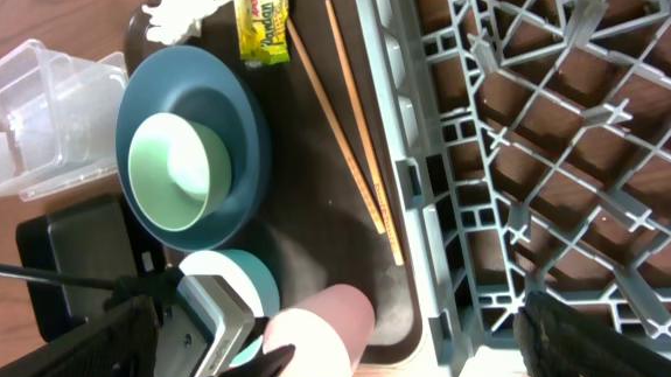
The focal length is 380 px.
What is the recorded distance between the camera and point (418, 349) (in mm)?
328

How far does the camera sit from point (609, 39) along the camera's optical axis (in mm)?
242

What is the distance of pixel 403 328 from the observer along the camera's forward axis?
0.334 m

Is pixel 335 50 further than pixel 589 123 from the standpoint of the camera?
Yes

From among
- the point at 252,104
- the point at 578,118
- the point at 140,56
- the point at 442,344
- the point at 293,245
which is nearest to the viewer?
the point at 442,344

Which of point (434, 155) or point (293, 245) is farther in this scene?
point (293, 245)

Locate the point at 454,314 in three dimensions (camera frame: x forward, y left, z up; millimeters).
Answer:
(248, -78, -82)

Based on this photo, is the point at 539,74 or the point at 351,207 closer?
the point at 539,74

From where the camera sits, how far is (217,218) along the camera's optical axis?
15.46 inches

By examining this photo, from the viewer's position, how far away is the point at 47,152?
1.836 ft

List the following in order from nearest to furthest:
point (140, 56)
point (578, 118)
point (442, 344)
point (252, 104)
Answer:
point (442, 344) < point (578, 118) < point (252, 104) < point (140, 56)

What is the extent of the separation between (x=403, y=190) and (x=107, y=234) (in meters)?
0.462

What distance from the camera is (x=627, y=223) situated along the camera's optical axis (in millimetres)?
187

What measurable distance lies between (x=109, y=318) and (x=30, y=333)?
2.617 ft

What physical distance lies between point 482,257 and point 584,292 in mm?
70

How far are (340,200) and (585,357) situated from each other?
0.279 m

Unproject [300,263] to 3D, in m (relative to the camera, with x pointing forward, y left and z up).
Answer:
(0.375, 0.035, -0.074)

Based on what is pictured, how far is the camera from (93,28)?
479mm

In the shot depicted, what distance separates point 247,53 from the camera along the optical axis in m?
0.344

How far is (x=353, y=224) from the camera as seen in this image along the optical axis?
34.4 cm

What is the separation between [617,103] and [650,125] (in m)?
0.023

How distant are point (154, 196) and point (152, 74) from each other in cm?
13.0

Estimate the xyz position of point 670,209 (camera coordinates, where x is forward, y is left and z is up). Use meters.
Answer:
(0.241, -0.213, -0.013)
